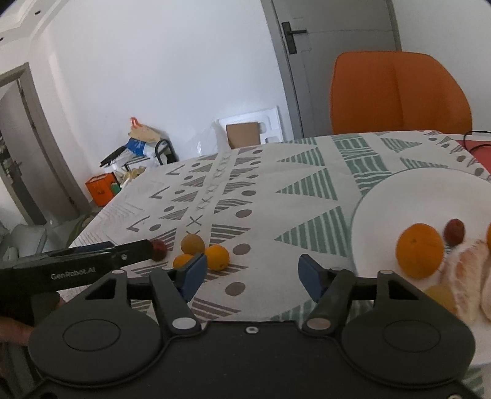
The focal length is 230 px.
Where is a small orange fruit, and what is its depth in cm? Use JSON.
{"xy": [217, 255], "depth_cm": 20.8}
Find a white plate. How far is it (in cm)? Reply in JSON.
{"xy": [430, 195], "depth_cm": 18.3}
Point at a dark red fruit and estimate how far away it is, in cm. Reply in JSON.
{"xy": [159, 254], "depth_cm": 24.2}
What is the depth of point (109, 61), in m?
1.407
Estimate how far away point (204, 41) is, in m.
1.289
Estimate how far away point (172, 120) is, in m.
1.692
